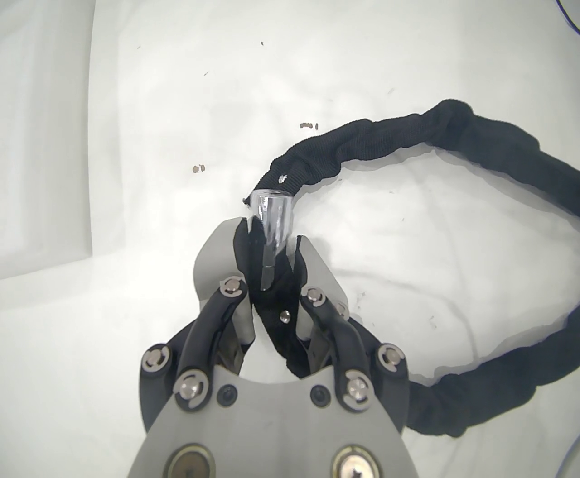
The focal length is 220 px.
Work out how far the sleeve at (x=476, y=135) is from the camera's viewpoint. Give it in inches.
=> 4.1
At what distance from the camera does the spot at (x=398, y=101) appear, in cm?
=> 13.1
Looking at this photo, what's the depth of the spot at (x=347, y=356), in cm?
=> 6.7
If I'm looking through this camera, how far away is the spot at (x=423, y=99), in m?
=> 0.129
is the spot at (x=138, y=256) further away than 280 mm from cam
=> nope
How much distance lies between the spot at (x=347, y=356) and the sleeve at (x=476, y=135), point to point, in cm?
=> 12.5
